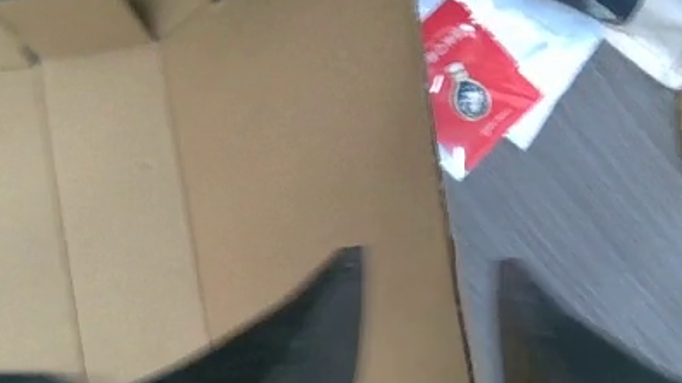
Q: Pulling the box seen at <128, 163> toward the side edge of the photo it's closest to: left or right?
A: left
Q: If the red card seen at <480, 94> were dragged vertically to the bottom of the photo, would the bottom-right quarter contain it?
A: yes
Q: Because of the box seen at <128, 163>, which side of the frame is the risky lane, right or left?
A: left
